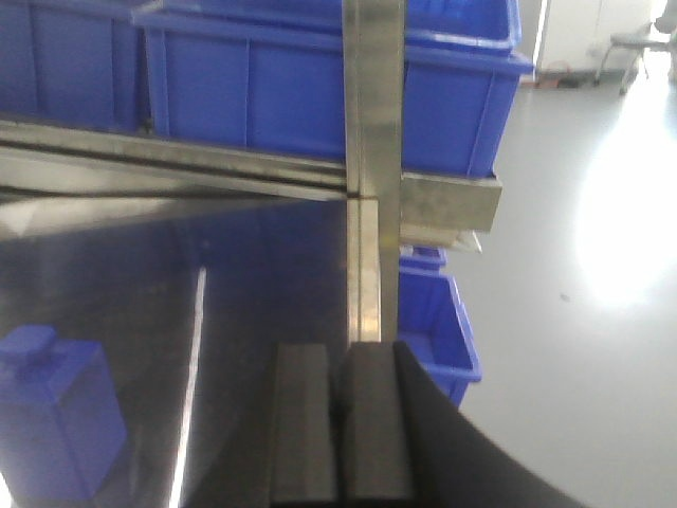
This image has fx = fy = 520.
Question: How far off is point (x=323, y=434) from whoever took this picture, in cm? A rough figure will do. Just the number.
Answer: 9

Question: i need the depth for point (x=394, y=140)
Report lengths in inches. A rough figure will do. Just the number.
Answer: 23

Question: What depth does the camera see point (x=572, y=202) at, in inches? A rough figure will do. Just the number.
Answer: 87

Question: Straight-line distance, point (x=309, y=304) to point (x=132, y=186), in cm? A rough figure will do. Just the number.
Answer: 34

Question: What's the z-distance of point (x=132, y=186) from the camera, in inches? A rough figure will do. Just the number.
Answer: 25

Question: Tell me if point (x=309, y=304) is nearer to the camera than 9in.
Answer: No.

